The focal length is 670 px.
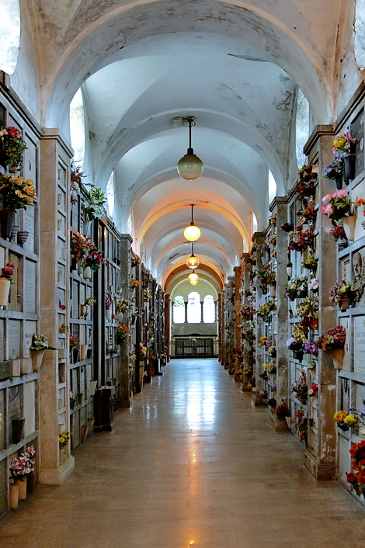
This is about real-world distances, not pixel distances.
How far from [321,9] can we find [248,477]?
5221mm

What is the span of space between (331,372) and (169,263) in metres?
27.6

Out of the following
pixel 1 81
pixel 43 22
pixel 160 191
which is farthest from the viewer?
pixel 160 191

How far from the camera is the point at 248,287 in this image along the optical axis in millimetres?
19733

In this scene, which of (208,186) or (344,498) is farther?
(208,186)

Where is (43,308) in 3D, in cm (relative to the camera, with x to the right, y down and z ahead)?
(-156, 39, 753)

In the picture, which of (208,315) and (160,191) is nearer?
(160,191)

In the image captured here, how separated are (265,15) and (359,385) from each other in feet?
14.2

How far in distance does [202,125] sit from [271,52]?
4.71m

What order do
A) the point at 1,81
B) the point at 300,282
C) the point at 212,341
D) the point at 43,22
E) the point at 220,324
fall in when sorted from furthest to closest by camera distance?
the point at 212,341, the point at 220,324, the point at 300,282, the point at 43,22, the point at 1,81

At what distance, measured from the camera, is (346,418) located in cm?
603

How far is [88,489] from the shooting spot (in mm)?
7083

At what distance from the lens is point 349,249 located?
6910mm

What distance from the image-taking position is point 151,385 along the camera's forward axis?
20514 millimetres

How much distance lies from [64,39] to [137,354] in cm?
1197

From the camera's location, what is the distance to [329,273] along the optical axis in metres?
7.67

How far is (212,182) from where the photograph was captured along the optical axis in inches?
780

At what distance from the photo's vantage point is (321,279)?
25.2ft

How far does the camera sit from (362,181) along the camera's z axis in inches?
253

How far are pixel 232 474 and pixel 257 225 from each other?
32.4 feet

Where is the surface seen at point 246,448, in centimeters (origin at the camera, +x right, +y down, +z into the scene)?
(90, 244, 951)

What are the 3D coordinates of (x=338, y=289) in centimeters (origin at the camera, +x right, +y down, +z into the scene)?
(161, 15, 695)

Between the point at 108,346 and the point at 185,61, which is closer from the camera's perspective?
the point at 185,61
